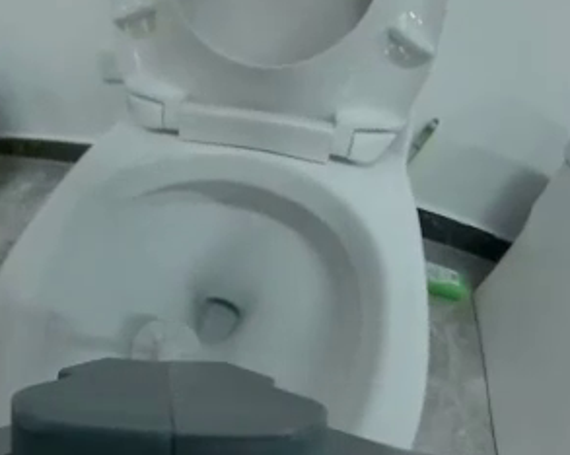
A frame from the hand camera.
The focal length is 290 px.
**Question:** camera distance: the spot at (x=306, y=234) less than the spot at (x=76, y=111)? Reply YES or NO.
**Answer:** YES

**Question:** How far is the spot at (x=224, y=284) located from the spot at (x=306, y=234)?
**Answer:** 15.8 centimeters

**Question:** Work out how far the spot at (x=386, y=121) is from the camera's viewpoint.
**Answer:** 32.8 centimeters

